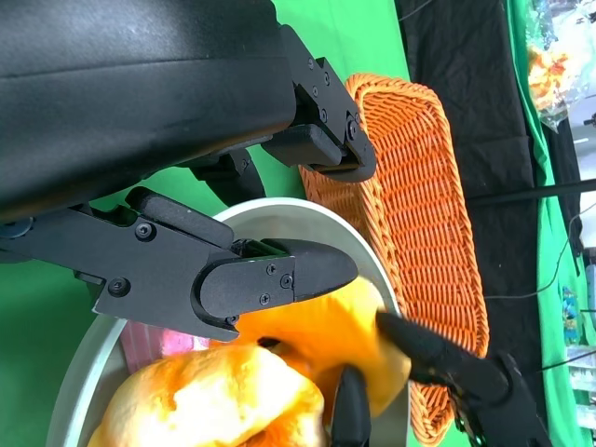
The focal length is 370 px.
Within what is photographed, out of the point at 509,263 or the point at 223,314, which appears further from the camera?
the point at 509,263

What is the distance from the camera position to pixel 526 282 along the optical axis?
84.3cm

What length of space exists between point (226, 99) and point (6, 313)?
17.1cm

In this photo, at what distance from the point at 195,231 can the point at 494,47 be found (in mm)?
932

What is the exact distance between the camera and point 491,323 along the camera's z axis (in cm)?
90.5

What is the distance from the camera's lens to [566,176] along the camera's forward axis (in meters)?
1.04

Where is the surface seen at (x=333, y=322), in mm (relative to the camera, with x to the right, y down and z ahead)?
(14, 47, 173)

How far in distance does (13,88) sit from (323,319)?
14.6cm

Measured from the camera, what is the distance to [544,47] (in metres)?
0.79

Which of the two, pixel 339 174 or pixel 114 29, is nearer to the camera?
pixel 114 29

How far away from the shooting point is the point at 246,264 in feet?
0.34

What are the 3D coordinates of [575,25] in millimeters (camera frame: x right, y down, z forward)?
(592, -433, 785)

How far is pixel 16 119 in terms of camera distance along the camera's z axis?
0.05 metres

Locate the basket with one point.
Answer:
(419, 186)

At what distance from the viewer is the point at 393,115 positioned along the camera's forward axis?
384mm

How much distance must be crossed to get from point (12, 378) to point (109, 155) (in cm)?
17.1

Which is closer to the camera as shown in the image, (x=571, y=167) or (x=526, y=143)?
(x=526, y=143)

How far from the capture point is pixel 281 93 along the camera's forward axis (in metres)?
0.09
